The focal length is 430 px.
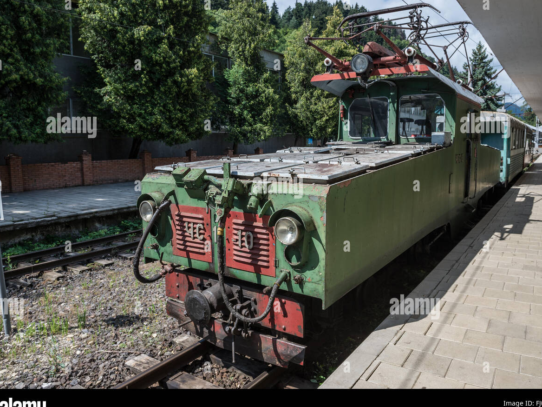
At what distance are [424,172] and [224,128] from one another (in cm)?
1943

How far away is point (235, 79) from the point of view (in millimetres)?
23837

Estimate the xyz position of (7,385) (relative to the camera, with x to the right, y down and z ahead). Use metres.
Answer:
(-2.51, 1.73, 4.11)

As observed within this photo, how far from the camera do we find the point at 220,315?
4.27 metres

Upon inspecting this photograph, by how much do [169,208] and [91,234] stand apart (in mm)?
7509

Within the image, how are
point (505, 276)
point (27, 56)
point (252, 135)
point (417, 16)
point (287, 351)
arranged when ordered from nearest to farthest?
point (287, 351) → point (505, 276) → point (417, 16) → point (27, 56) → point (252, 135)

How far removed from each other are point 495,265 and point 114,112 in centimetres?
1591

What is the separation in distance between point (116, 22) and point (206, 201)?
15.5 metres

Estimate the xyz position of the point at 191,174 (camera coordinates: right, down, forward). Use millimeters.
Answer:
(-787, -283, 4246)

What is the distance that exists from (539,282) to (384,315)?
2197 mm

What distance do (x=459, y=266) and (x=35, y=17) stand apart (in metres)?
15.5

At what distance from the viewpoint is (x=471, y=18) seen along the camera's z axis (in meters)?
7.98

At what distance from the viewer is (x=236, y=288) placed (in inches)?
166

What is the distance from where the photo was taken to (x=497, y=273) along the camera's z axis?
20.2 ft

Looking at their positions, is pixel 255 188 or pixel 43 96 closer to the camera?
pixel 255 188

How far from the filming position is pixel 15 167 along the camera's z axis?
15.1m

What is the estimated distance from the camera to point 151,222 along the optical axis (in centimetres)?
450

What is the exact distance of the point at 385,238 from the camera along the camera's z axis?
468 cm

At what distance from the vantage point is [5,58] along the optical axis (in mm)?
14004

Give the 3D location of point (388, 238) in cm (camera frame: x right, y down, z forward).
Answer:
(132, 40, 478)

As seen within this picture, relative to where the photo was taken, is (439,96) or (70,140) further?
(70,140)

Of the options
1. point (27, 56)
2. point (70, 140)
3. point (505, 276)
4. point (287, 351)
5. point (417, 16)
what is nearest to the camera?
point (287, 351)

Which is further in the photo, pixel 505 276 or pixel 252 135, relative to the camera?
pixel 252 135
